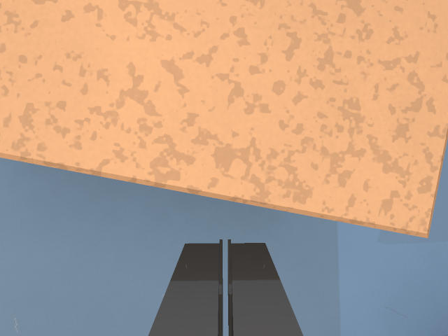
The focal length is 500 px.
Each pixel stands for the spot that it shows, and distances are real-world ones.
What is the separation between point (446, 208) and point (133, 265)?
0.113m

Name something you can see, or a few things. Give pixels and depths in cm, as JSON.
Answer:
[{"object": "box", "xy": [213, 97], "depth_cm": 8.0}]

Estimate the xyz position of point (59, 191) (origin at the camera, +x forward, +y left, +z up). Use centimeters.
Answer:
(16.8, 5.5, -0.8)

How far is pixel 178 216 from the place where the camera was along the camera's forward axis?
0.565 ft

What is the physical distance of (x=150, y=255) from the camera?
6.76 inches

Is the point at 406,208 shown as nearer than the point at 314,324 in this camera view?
Yes

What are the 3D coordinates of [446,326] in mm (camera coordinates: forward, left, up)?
(183, -81, -57)

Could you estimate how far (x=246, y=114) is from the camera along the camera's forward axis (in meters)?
0.081

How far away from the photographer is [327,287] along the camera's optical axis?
17.8cm

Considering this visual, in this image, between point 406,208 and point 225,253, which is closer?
point 406,208

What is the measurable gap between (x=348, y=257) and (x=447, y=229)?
38 mm

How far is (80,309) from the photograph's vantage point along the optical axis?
0.170 meters

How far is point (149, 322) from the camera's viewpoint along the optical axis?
6.77 inches

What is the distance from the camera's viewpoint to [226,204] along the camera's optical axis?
174 mm

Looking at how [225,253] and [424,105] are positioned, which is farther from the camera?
[225,253]

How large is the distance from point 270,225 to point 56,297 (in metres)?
0.076

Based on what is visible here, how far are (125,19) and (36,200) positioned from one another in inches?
4.16

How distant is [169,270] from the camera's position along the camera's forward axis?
0.565 feet
